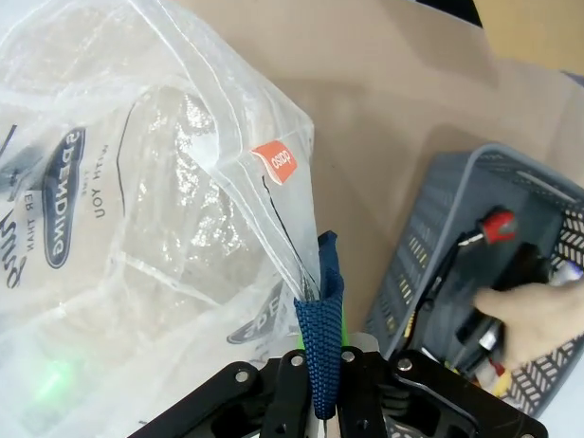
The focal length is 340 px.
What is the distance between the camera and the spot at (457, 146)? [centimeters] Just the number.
34.6
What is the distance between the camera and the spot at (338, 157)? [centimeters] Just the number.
36.2
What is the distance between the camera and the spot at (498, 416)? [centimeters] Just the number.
6.4
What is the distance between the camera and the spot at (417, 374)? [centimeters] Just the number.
8.6
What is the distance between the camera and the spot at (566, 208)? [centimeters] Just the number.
31.8
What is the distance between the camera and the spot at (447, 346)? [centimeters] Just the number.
39.4
